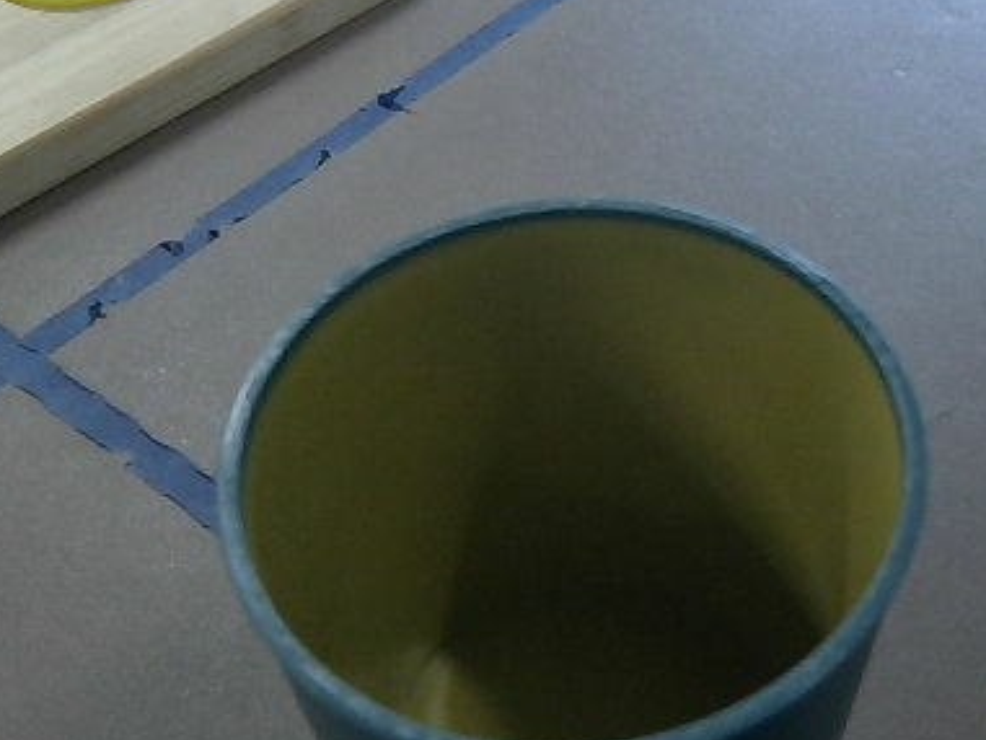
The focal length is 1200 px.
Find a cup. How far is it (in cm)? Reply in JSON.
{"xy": [570, 485], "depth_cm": 20.5}
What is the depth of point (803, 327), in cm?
16.4
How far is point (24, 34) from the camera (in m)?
0.350
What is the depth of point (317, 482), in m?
0.167
